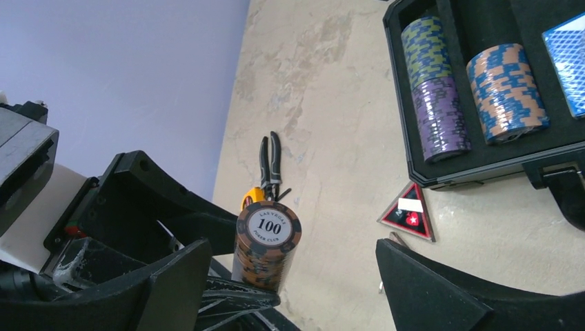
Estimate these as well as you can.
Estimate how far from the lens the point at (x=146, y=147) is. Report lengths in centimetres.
67.0 centimeters.
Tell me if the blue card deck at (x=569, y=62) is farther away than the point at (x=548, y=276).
No.
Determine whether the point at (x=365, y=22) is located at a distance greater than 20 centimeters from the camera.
Yes.
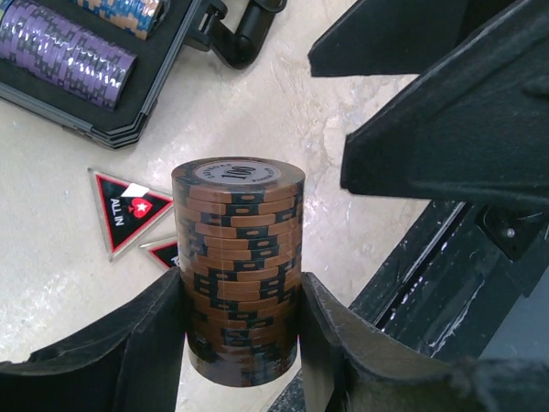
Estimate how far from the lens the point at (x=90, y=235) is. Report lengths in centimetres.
28.6 centimeters.
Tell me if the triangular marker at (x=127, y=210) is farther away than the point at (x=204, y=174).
Yes.
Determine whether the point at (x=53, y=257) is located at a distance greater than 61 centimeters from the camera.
No.
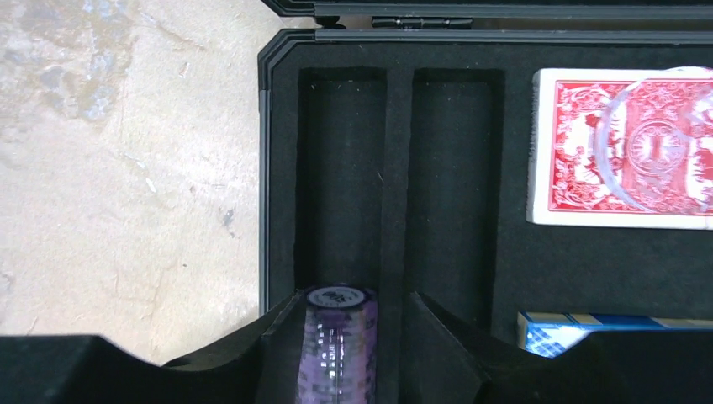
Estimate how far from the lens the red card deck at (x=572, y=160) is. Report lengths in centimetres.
15.2 centimeters.
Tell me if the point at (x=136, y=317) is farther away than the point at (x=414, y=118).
Yes.
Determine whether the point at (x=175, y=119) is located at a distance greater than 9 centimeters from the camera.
Yes.
